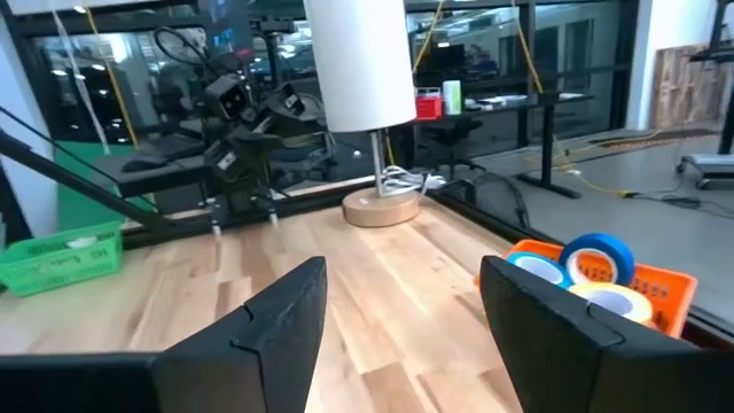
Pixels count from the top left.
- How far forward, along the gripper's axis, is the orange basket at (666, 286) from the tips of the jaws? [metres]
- roughly 0.184 m
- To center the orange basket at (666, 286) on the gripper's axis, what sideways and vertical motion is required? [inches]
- right by 9.7 in, down by 4.9 in
